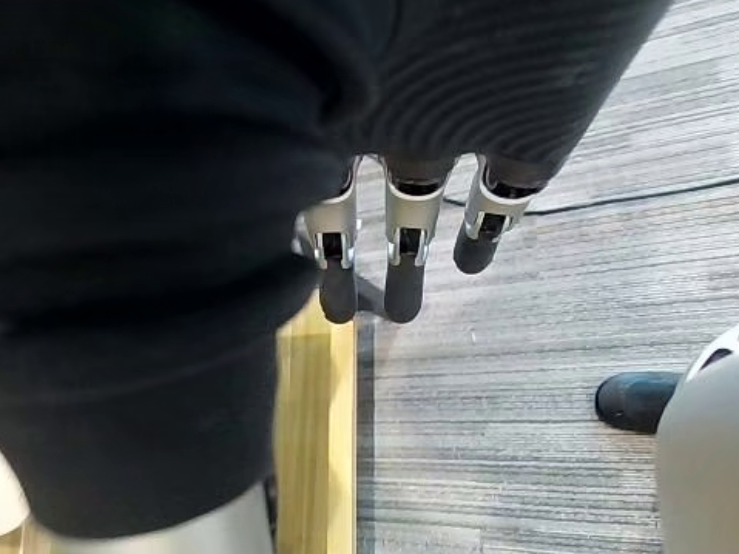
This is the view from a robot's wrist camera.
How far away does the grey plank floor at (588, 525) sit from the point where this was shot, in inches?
19.0 inches
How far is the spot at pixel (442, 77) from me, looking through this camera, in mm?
65 millimetres
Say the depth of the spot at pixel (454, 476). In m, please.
0.552 metres
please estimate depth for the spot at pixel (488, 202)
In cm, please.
12.6 centimetres
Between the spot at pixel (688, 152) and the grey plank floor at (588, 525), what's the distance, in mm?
433 millimetres
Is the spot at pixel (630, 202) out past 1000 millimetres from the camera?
no
